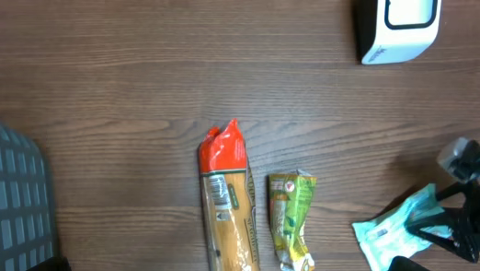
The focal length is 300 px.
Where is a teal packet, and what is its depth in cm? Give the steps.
Position in the image: (384, 239)
Edges: (393, 209), (415, 252)
Apparent size = √((415 - 393)² + (252 - 209)²) = 48 px
Physical size ≈ 6.7 cm
Distance from the camera = focal length · physical size / apparent size = 300 · 6.7 / 48 = 41.9 cm
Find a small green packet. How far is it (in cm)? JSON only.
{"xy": [292, 185], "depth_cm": 37.8}
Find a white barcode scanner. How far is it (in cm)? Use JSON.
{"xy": [397, 22], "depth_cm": 39.5}
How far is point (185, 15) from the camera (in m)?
0.444
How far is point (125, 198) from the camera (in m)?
0.419
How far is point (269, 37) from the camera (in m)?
0.451
